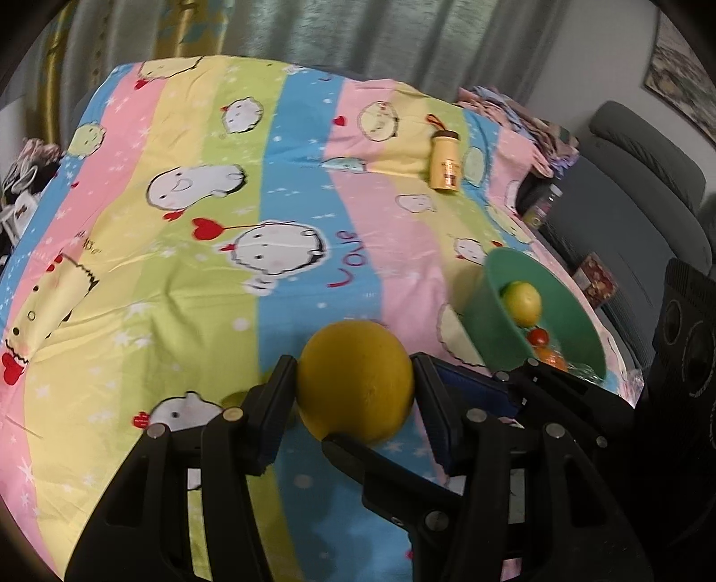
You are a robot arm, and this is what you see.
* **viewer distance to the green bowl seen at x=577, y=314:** 293mm
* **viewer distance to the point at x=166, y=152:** 367mm
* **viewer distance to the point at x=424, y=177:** 596mm
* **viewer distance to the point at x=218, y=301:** 213mm
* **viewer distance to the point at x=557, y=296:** 318mm
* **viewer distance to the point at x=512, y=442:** 66mm
